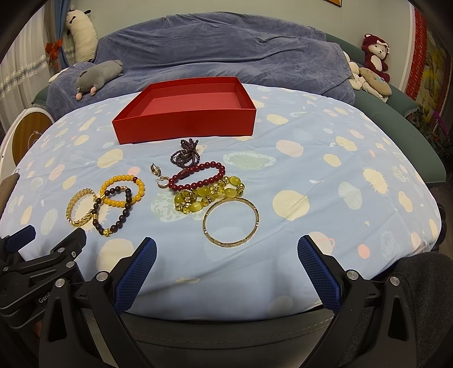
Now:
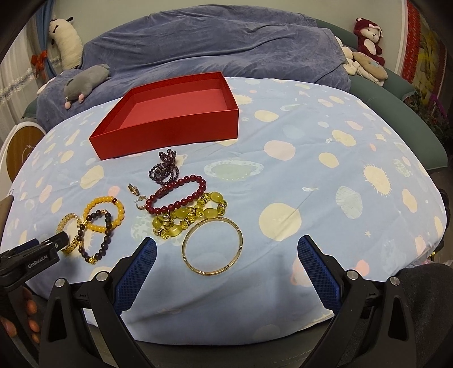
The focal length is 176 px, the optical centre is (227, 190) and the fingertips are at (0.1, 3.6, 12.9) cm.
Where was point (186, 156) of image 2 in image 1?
[205, 146]
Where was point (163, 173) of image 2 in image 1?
[184, 158]
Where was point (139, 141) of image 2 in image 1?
[159, 130]
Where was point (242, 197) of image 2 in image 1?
[258, 183]
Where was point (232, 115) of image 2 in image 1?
[249, 113]
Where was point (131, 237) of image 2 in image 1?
[151, 211]
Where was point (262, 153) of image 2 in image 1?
[275, 149]
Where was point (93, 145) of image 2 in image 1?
[115, 129]
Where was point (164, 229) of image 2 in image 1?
[185, 204]
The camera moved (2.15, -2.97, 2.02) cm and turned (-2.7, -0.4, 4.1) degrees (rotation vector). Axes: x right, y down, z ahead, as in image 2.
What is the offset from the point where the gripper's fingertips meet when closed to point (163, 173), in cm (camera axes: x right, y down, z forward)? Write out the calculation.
Same point in image 1: (184, 158)
Lens distortion: small
Without the rotation = (184, 158) rotated by (2.7, 0.4, -4.1) degrees = (182, 153)
Parallax in y = 153 - 173 = -20 px
Pixels from centre = 153 - 190 = -37 px
Depth = (focal length * move down - pixels from centre * move ahead) / parallax = (176 * (-2.97) - (-37) * 2.02) / (-20) = (-522.72 - (-74.74)) / (-20) = -447.98 / (-20) = 22.4 cm
Right of the camera: about -8.6 cm
Down from the camera: about -2.3 cm
From the fingertips = (right, down, depth) - fingertips = (-8.6, -2.3, 22.4) - (0.1, 3.6, 12.9) = (-8.7, -5.9, 9.5) cm
Between the fingers? no
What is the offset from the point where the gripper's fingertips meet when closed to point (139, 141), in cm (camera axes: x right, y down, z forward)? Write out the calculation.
Same point in image 1: (159, 130)
Lens distortion: too large to triangulate
Depth by eye: about 23.5 cm
Right of the camera: about -13.3 cm
Down from the camera: about -7.3 cm
From the fingertips = (right, down, depth) - fingertips = (-13.3, -7.3, 23.5) - (0.1, 3.6, 12.9) = (-13.4, -10.9, 10.6) cm
Between the fingers? no
